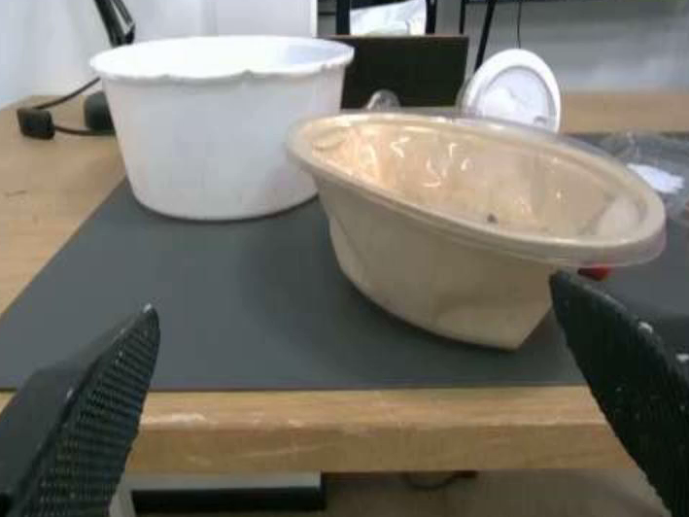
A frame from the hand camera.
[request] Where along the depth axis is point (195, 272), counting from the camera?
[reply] Approximately 31.8 centimeters.
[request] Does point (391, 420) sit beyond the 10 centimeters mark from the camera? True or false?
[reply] True.
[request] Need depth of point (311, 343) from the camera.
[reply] Approximately 26.0 centimeters.
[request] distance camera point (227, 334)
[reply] Approximately 26.5 centimeters.
